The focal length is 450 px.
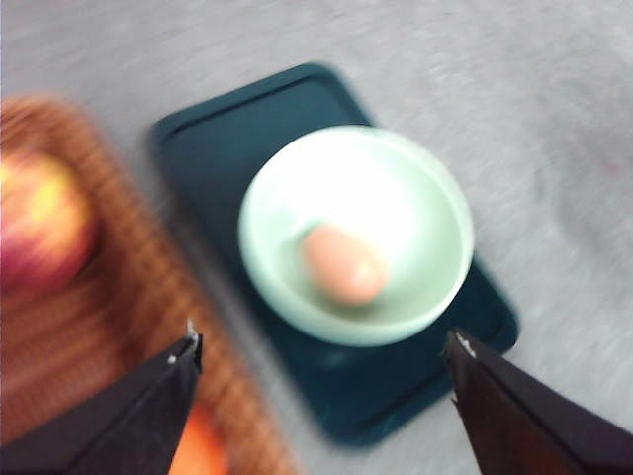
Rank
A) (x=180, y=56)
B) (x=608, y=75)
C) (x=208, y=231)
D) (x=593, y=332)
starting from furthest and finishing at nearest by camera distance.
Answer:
(x=608, y=75) → (x=180, y=56) → (x=593, y=332) → (x=208, y=231)

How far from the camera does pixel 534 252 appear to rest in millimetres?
352

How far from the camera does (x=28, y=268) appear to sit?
22.9 centimetres

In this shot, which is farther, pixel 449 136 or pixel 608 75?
pixel 608 75

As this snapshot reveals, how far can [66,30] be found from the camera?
1.161 feet

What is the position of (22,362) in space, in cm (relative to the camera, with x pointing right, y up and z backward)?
(-17.4, -7.1, -25.5)

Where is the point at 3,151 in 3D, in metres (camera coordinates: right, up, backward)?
(-0.188, 0.049, -0.260)

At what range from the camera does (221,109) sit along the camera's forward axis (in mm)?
344

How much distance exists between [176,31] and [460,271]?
297mm

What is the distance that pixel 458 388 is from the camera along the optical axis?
11.8 centimetres

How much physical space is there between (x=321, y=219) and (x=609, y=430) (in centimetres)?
25.6

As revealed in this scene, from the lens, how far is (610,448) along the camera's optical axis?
0.238ft

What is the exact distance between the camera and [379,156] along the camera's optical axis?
306 mm

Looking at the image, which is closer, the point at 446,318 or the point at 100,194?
the point at 100,194

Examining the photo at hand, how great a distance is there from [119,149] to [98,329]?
0.129 metres

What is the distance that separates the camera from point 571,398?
1.028 ft

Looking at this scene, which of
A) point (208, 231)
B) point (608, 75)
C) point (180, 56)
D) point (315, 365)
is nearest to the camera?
point (315, 365)

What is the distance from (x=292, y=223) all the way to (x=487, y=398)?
0.223 meters

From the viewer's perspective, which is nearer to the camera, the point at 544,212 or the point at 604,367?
the point at 604,367

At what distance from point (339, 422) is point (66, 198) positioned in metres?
0.202

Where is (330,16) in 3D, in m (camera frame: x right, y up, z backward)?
(0.001, 0.198, -0.406)

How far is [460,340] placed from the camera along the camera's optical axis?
0.118 meters

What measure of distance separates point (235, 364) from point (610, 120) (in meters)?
0.400
